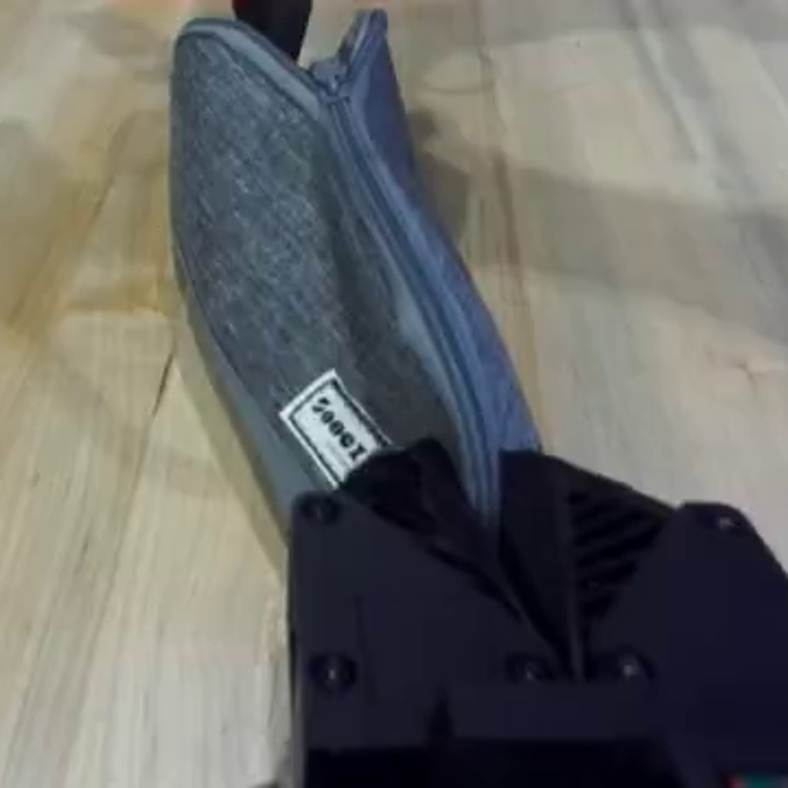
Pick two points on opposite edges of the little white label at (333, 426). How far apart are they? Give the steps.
Actual size ≈ 1.9 cm
Edges: (306, 448), (360, 406)
Size in the image = √((360 - 306)² + (448 - 406)²) = 68 px
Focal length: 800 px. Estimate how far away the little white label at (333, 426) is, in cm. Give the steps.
Depth = focal length × actual size / size in the image = 800 × 1.9 / 68 = 22.4 cm
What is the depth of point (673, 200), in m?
0.355
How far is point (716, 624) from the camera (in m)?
0.114
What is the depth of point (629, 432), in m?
0.272
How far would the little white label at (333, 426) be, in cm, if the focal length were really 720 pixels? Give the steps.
Depth = focal length × actual size / size in the image = 720 × 1.9 / 68 = 20.1 cm
